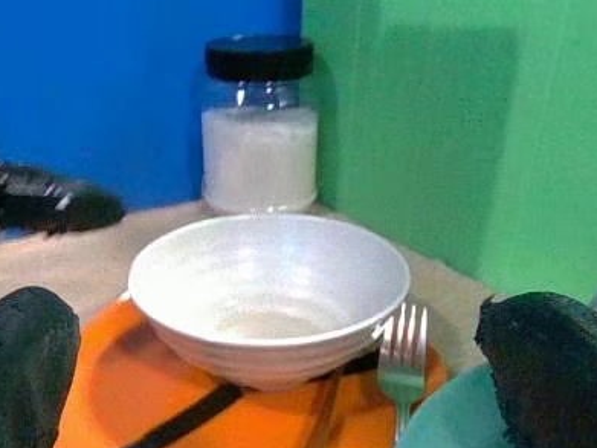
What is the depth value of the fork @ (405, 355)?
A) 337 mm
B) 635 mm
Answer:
A) 337 mm
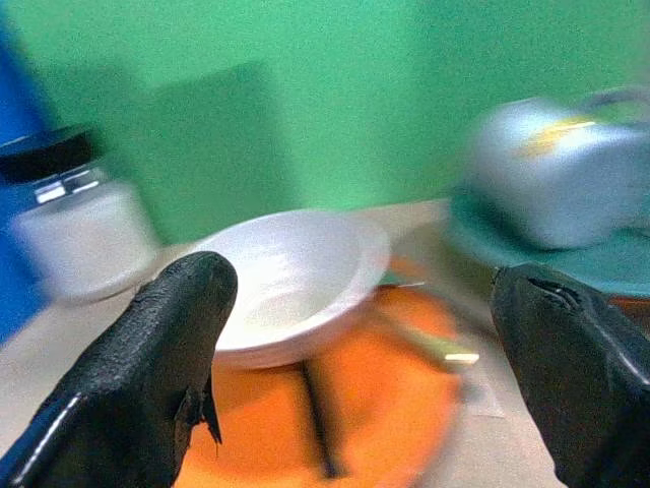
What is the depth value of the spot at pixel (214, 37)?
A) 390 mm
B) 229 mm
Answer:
A) 390 mm
